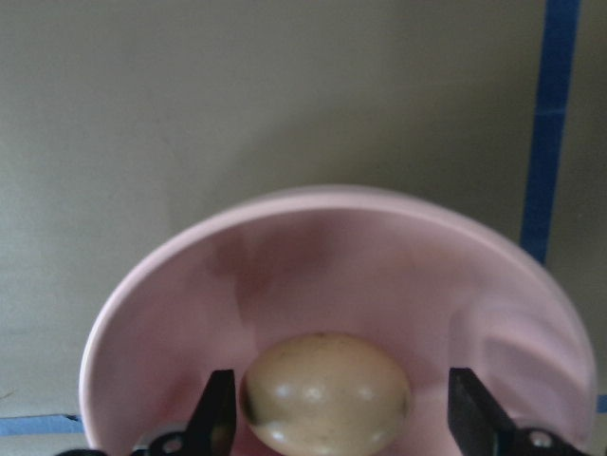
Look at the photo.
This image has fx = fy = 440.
What is the separation between the fingertips and the egg seen at [327, 391] in inches? Roughly is fine.
about 1 in
